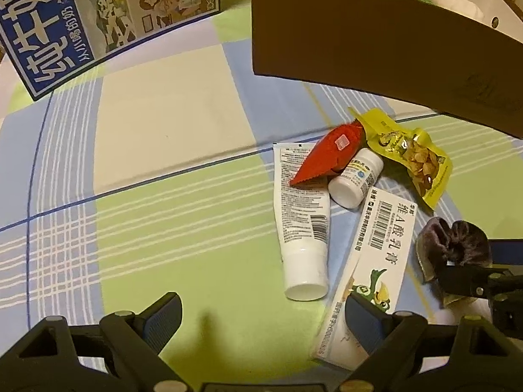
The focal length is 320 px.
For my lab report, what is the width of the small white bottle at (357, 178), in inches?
0.9 in

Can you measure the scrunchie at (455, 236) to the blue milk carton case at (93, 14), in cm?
41.5 cm

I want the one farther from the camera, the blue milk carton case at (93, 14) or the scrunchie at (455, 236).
The blue milk carton case

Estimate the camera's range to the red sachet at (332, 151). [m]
0.221 m

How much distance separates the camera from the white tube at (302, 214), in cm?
22.1 cm

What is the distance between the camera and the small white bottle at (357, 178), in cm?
22.2 cm

